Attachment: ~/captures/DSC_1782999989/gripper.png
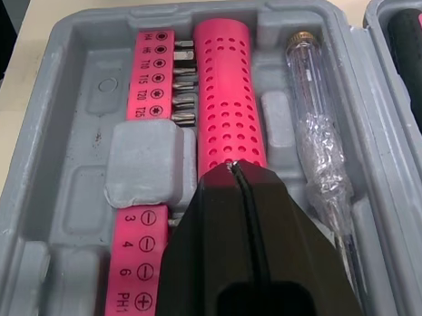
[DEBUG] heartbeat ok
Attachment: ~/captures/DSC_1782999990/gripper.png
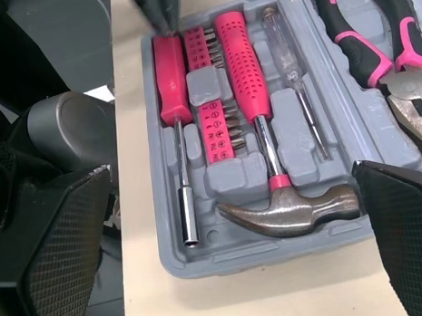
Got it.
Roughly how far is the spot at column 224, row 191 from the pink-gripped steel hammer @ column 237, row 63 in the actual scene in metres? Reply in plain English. The pink-gripped steel hammer @ column 237, row 63 lies at a distance from the spot at column 224, row 191 of about 0.093 metres.
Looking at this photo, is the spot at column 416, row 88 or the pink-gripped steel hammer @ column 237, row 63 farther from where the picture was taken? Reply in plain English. Looking at the spot at column 416, row 88 and the pink-gripped steel hammer @ column 237, row 63, the one further back is the pink-gripped steel hammer @ column 237, row 63.
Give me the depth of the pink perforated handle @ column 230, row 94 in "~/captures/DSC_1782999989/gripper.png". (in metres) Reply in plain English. The distance between the camera and the pink perforated handle @ column 230, row 94 in "~/captures/DSC_1782999989/gripper.png" comes out to 0.124 metres.
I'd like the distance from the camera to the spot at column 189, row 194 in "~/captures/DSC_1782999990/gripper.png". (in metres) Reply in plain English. The photo places the spot at column 189, row 194 in "~/captures/DSC_1782999990/gripper.png" at a depth of 0.208 metres.
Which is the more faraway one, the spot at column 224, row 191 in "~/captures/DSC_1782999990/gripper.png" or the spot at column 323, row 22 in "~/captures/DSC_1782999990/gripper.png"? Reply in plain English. For the spot at column 224, row 191 in "~/captures/DSC_1782999990/gripper.png" versus the spot at column 323, row 22 in "~/captures/DSC_1782999990/gripper.png", the deeper object is the spot at column 323, row 22 in "~/captures/DSC_1782999990/gripper.png".
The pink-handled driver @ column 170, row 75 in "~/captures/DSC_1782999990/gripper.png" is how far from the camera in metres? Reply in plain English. The pink-handled driver @ column 170, row 75 in "~/captures/DSC_1782999990/gripper.png" appears at a camera distance of 0.250 metres.
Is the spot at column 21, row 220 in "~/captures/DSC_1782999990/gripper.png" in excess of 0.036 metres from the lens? yes
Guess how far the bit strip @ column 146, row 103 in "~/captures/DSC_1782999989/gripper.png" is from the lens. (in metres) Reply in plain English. The camera is separated from the bit strip @ column 146, row 103 in "~/captures/DSC_1782999989/gripper.png" by 0.128 metres.
